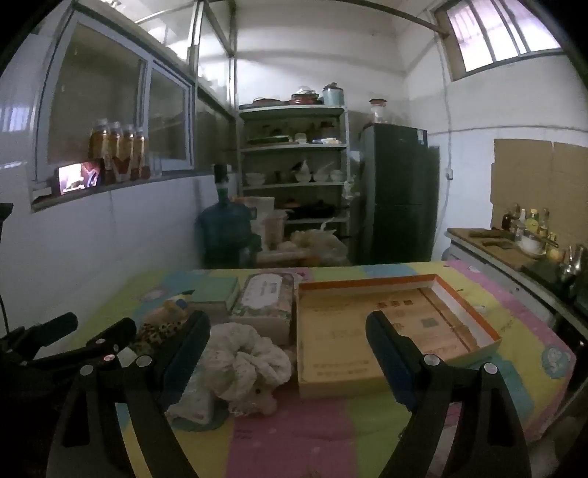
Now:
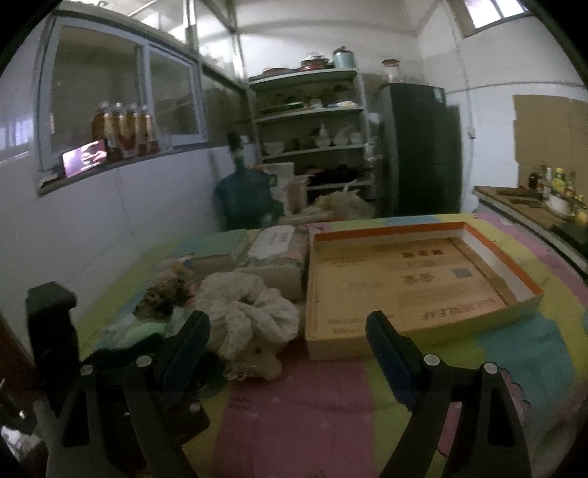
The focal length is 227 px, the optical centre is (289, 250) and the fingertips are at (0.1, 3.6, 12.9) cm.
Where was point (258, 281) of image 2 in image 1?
[253, 331]
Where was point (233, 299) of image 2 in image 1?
[234, 349]
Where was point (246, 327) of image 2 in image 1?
[253, 373]
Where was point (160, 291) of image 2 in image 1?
[160, 332]
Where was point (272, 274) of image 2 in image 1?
[264, 324]
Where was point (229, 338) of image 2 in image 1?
[238, 382]
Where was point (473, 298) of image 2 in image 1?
[439, 344]
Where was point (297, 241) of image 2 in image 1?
[286, 292]
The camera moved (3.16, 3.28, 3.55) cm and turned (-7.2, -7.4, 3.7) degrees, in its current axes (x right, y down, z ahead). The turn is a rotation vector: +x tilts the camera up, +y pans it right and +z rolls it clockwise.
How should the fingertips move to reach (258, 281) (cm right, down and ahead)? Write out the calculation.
Same point in image 1: (253, 331)
Lens distortion: small
Corrected for the turn = (253, 331) rotated by (7.2, 7.4, -3.7) degrees = (288, 300)
Disparity in x = 288 - 258 = 30 px
Pixels from centre = 288 - 289 = -1 px
Depth = (focal length * move right - pixels from centre * move ahead) / disparity = (227 * 3.16 - (-1) * 3.55) / 30 = (717.32 - (-3.55)) / 30 = 720.87 / 30 = 24.0 cm
Right of the camera = (x - centre x) * depth / focal length = (258 - 289) * 24.0 / 227 = -3.3 cm
Down from the camera = (y - centre y) * depth / focal length = (281 - 250) * 24.0 / 227 = 3.3 cm
From the fingertips = (right, down, depth) - fingertips = (-3.3, 3.3, 24.0) - (0.1, 3.6, 12.9) = (-3.4, -0.3, 11.1) cm
If I closed now, would that point be between the fingertips? no
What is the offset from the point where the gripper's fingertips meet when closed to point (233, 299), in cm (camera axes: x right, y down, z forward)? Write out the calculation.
Same point in image 1: (234, 349)
Lens distortion: small
Corrected for the turn = (234, 349) rotated by (7.2, 7.4, -3.7) degrees = (271, 317)
Disparity in x = 271 - 233 = 38 px
Pixels from centre = 271 - 289 = -18 px
Depth = (focal length * move right - pixels from centre * move ahead) / disparity = (227 * 3.16 - (-18) * 3.55) / 38 = (717.32 - (-63.9)) / 38 = 781.22 / 38 = 20.6 cm
Right of the camera: about -5.3 cm
Down from the camera: about 4.6 cm
From the fingertips = (right, down, depth) - fingertips = (-5.3, 4.6, 20.6) - (0.1, 3.6, 12.9) = (-5.4, 1.0, 7.7) cm
If I closed now, would that point be between the fingertips? no
